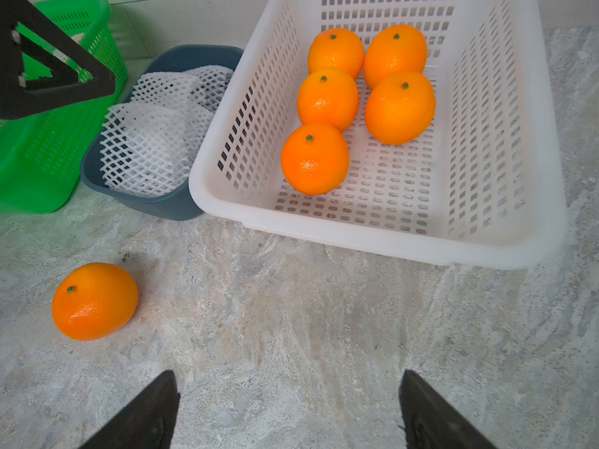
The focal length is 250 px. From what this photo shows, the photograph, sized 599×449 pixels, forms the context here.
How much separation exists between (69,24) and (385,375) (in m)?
0.718

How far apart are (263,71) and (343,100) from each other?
0.316 ft

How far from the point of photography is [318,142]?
265mm

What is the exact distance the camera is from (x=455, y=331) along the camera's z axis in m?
0.239

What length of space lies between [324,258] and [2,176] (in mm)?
376

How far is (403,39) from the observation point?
31.9 cm

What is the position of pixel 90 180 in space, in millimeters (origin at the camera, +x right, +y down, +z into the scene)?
(-248, -48, 286)

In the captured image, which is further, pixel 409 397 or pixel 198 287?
pixel 198 287

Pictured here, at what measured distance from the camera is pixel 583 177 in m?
0.291

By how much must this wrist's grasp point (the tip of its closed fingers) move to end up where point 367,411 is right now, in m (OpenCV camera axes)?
(0.065, 0.097, 0.125)

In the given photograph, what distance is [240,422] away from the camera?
0.222 metres

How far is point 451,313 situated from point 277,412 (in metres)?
0.185

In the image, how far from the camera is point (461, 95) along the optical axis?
1.040 feet

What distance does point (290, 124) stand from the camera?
35.6cm

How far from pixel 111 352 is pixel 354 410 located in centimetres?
26.3

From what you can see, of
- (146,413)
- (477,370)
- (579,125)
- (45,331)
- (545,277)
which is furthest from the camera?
(579,125)

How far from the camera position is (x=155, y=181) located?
30.1 cm

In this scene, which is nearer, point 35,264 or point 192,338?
point 192,338

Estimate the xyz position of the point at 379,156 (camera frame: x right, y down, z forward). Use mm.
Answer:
(97, -78, 324)

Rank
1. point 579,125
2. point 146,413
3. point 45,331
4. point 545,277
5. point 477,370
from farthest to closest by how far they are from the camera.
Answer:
point 579,125 → point 45,331 → point 545,277 → point 477,370 → point 146,413

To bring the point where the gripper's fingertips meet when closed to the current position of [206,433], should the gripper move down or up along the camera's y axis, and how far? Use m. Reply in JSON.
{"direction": "down", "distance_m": 0.126}

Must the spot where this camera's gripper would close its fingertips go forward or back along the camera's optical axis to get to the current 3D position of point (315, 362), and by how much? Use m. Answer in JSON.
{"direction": "forward", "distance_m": 0.146}

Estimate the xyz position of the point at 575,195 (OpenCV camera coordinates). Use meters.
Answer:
(0.286, -0.027, 0.283)

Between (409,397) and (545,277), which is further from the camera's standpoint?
(545,277)

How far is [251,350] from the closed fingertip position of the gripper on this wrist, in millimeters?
174

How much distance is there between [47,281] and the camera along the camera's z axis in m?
0.310

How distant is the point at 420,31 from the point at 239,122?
27.4cm
